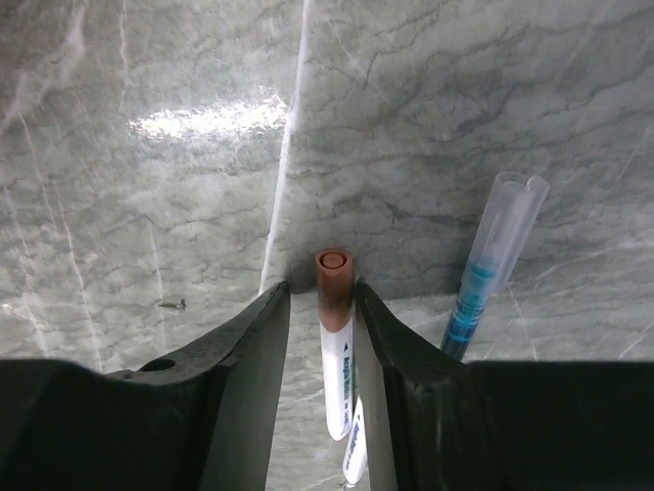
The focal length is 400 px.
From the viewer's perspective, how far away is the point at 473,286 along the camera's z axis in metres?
0.13

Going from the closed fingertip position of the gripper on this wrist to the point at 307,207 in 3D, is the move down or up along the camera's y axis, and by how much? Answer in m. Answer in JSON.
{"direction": "up", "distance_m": 0.030}

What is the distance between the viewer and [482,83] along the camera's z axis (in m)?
0.10

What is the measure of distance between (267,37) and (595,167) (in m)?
0.09

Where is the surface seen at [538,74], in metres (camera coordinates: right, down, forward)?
(0.049, -0.040, 0.095)

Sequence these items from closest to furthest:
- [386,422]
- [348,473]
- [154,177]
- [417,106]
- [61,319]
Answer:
[386,422], [417,106], [154,177], [61,319], [348,473]

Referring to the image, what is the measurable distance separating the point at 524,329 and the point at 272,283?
9.8 centimetres

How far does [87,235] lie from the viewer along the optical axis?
0.15 m

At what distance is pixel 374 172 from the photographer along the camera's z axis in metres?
0.12

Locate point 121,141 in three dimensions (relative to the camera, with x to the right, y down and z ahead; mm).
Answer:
(-64, -31, 121)

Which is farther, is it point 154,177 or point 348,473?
point 348,473

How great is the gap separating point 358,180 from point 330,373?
0.300ft

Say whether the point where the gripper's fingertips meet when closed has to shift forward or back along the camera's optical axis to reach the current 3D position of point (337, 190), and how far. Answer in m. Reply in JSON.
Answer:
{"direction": "back", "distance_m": 0.027}

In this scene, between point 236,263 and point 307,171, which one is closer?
point 307,171

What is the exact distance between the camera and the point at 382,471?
74 millimetres

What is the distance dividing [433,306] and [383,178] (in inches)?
2.28

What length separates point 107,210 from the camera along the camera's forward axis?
0.14 m

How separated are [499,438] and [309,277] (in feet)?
0.39

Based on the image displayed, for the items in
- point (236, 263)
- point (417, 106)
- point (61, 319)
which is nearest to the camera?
point (417, 106)

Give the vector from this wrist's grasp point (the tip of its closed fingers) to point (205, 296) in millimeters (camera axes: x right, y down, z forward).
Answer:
(-46, 3, 13)

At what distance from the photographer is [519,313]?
0.15 m

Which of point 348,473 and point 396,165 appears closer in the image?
point 396,165

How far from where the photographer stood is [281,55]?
9.9cm

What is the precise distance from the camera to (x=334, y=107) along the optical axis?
106 mm

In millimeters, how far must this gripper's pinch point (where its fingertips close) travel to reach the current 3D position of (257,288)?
25

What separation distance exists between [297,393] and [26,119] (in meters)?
0.16

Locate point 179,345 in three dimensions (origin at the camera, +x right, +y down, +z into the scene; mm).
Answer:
(-72, 48, 187)
